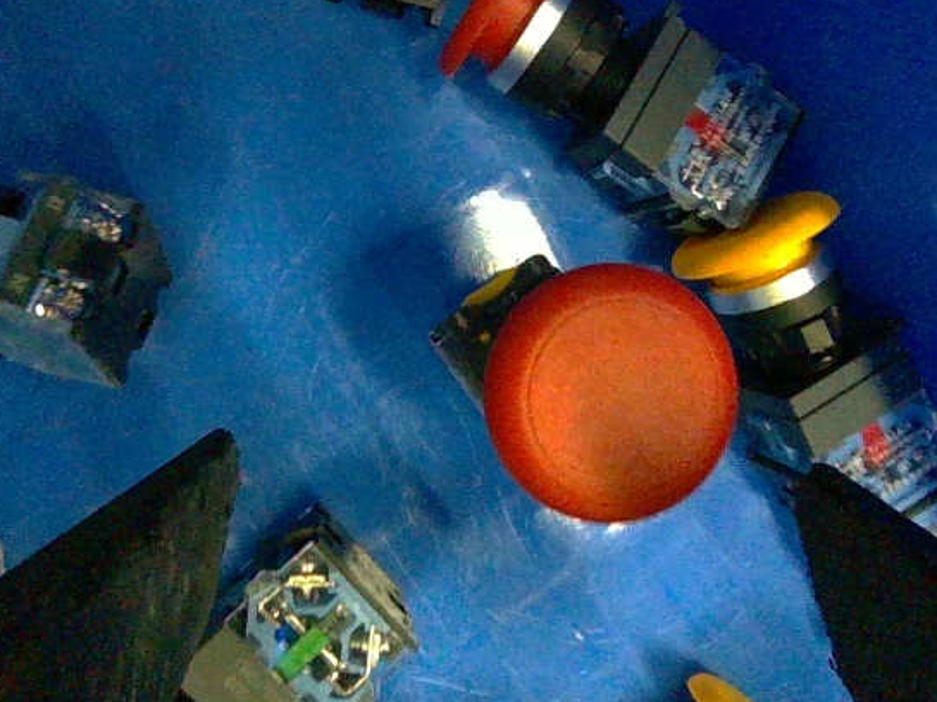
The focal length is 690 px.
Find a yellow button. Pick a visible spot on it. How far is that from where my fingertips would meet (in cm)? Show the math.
Where the fingertips would meet: at (515, 461), depth: about 10.2 cm
Yellow button: at (758, 238), depth: about 14.2 cm
Forward = object depth - fingertip depth = 14.2 - 10.2 = 4.0 cm
Right of the fingertips: about 5.4 cm
Down from the fingertips: about -3.8 cm
Distance = sqrt(forward^2 + right^2 + down^2) = sqrt(4.0^2 + 5.4^2 + (-3.8)^2) = 7.7 cm
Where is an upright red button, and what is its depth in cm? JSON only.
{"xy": [612, 389], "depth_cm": 9.1}
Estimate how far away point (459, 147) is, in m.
0.164
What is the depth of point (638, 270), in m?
0.095
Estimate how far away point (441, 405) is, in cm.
16.2
